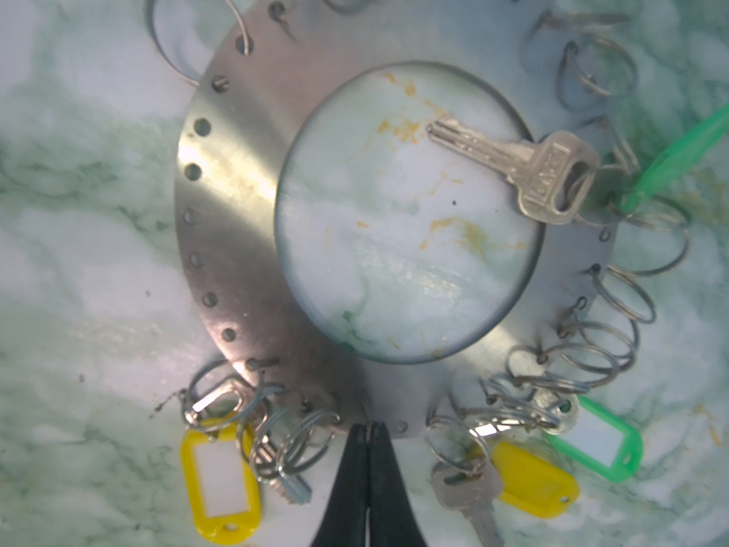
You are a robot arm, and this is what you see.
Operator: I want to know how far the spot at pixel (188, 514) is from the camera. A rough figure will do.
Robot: about 11 centimeters
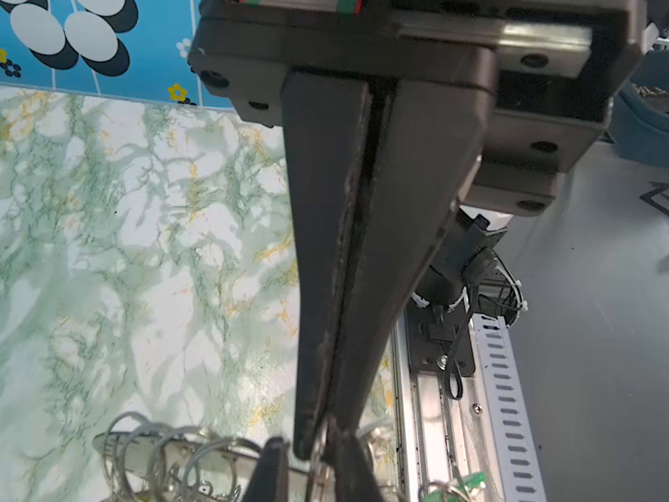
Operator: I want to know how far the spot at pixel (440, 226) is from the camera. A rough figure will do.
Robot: about 10 centimeters
